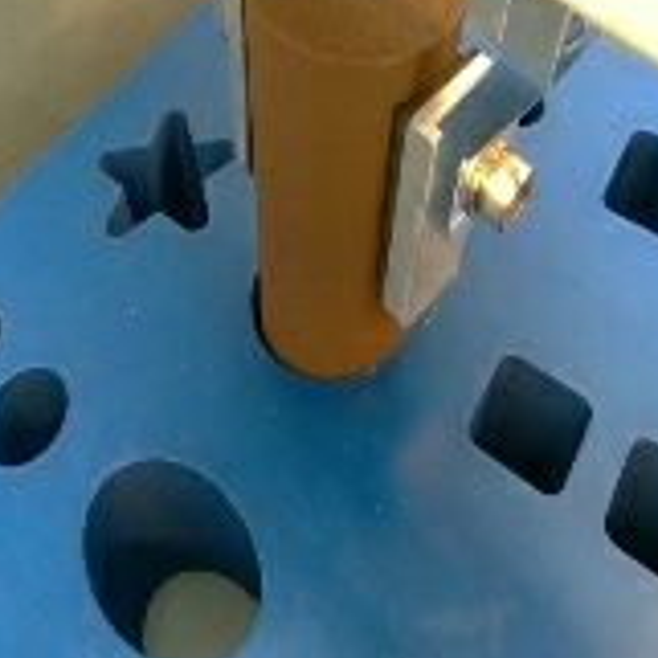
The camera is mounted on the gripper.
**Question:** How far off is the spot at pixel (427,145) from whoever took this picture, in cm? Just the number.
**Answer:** 11.1

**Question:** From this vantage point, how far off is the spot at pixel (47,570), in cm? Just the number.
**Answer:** 13.8

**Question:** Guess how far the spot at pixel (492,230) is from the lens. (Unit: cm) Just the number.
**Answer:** 18.0

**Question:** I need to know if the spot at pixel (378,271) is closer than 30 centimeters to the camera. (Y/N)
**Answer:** Y

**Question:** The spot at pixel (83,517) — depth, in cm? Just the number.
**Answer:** 14.4

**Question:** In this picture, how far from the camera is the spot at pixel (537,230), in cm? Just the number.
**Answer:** 18.0

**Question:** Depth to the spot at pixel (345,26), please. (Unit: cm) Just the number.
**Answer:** 11.3

